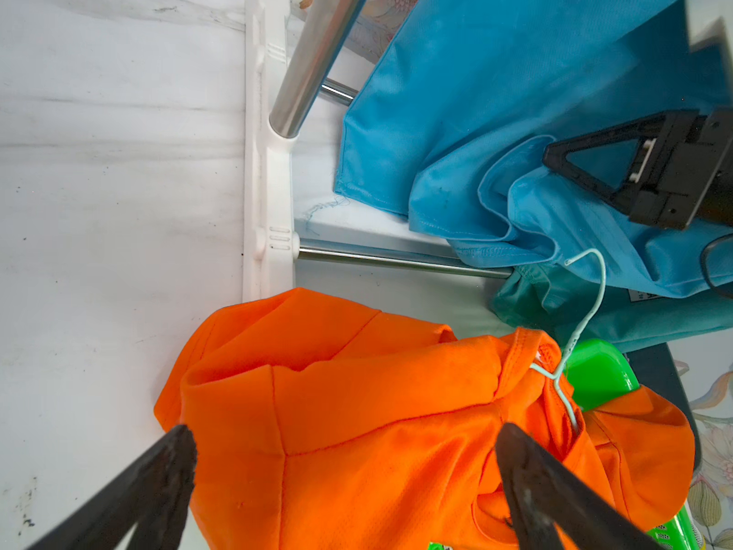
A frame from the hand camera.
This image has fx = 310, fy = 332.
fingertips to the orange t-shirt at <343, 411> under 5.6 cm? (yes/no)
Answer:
Yes.
